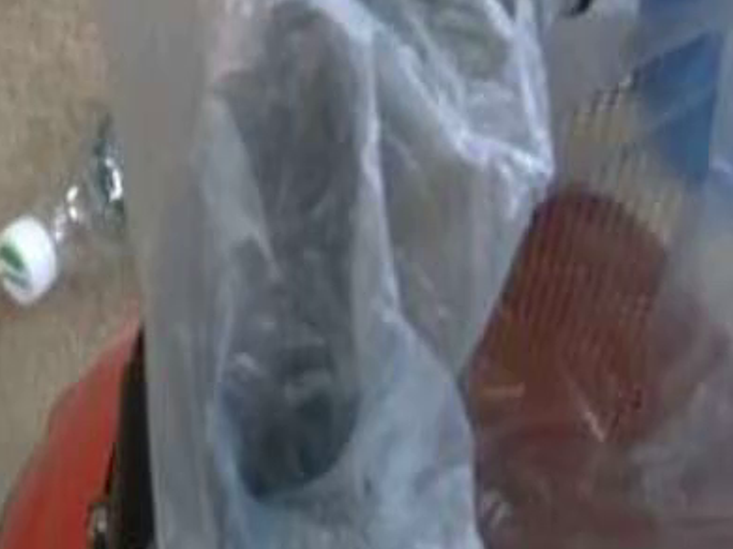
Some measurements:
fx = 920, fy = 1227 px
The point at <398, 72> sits 9 cm from the camera.
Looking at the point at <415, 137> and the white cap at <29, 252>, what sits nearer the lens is the point at <415, 137>.
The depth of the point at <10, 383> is 47 cm.
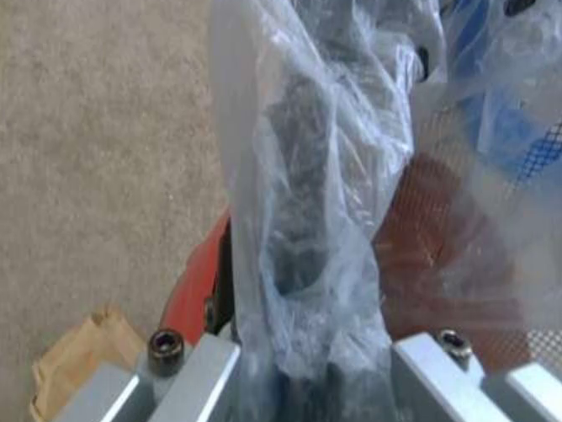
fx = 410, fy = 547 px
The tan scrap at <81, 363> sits 33 cm from the camera.
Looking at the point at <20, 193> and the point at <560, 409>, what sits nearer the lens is the point at <560, 409>.
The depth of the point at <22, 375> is 37 cm.
